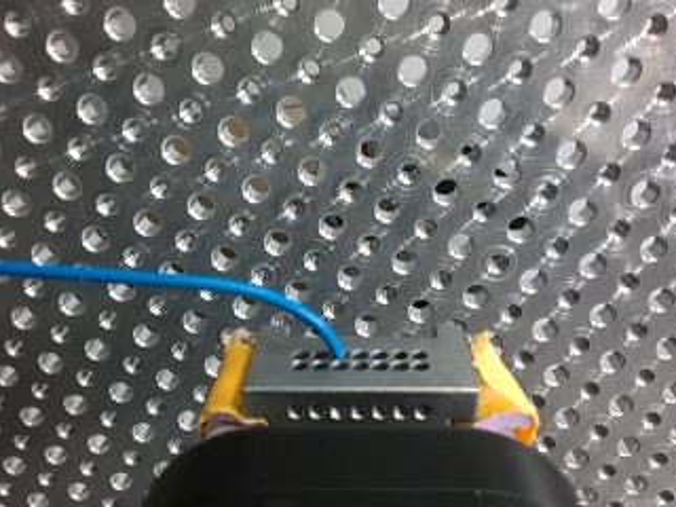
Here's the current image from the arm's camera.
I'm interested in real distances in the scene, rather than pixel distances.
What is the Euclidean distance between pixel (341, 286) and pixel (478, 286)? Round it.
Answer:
0.05m.
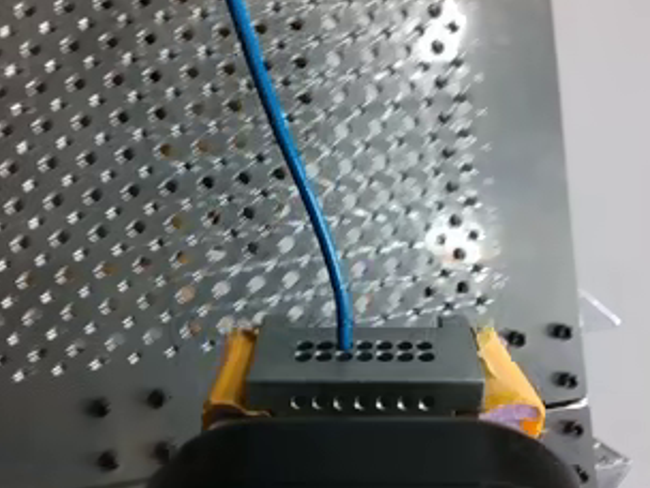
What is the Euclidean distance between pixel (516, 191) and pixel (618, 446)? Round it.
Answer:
0.20m.
